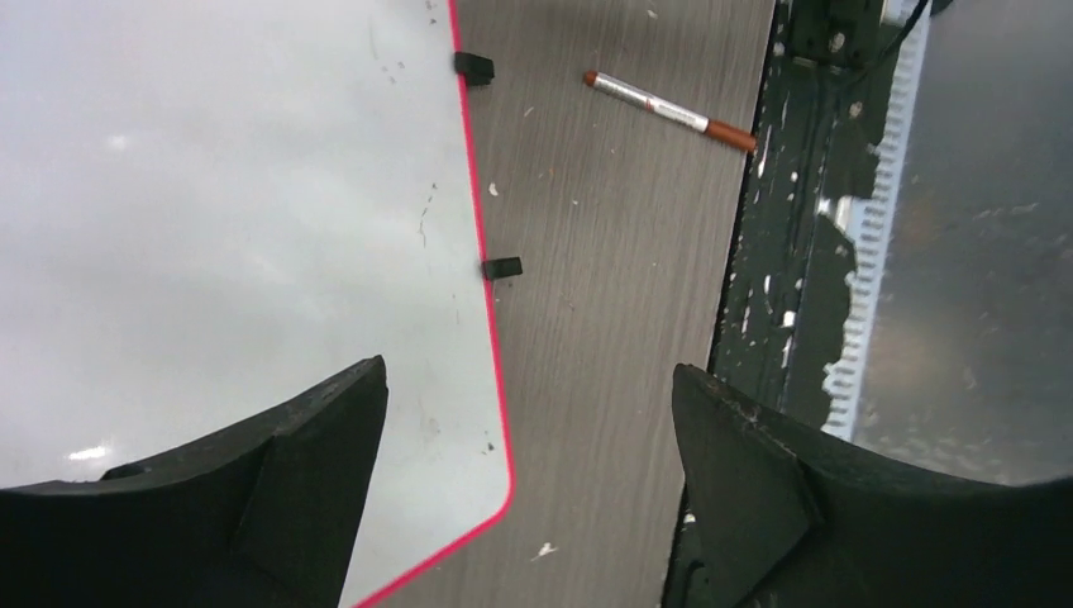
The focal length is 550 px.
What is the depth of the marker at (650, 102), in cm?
43.0
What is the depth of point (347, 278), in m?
0.301
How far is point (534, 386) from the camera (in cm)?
42.1
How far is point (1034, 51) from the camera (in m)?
0.454
